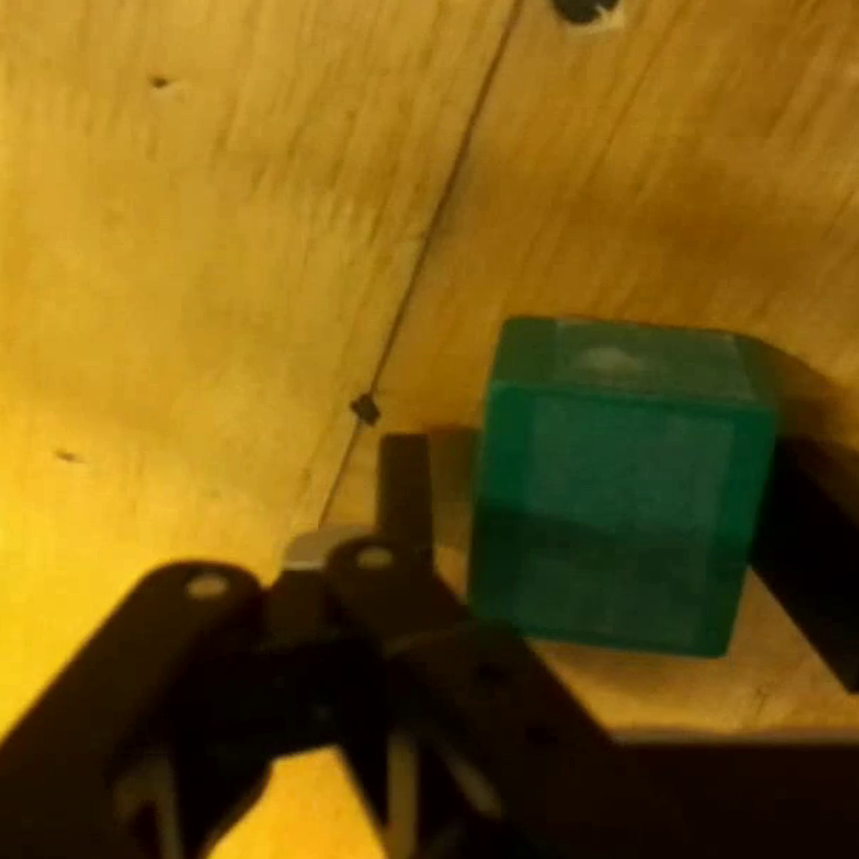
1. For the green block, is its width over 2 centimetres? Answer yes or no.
yes
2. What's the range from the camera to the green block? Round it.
14 centimetres
